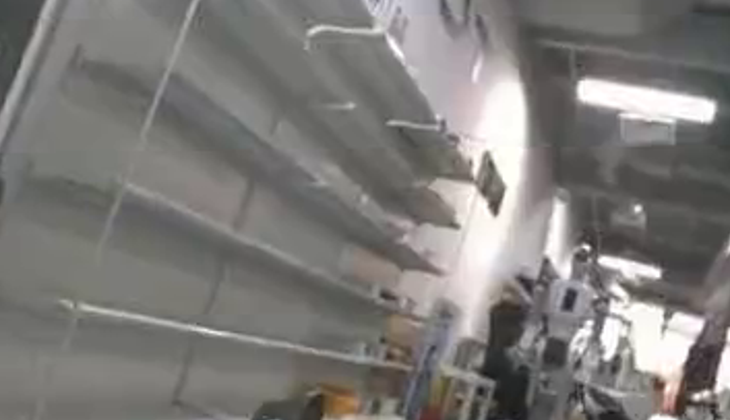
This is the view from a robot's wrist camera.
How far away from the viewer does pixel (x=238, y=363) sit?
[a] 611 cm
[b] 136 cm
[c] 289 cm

[c] 289 cm

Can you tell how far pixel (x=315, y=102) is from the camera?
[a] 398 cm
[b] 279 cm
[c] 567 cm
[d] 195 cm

[b] 279 cm

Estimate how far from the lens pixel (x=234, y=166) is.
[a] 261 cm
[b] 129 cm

[a] 261 cm

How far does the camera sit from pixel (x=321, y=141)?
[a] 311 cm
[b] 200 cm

[a] 311 cm

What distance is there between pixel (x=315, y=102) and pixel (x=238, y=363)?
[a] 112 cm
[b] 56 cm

[a] 112 cm

